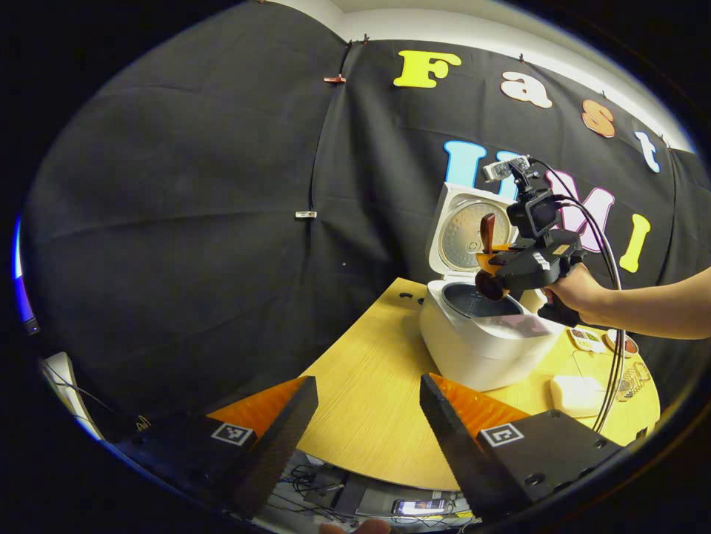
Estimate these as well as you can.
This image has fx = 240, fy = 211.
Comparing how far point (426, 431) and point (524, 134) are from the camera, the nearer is point (426, 431).
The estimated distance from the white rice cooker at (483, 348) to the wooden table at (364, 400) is 22.0 centimeters.
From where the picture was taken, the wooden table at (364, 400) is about 34.4 centimeters away.
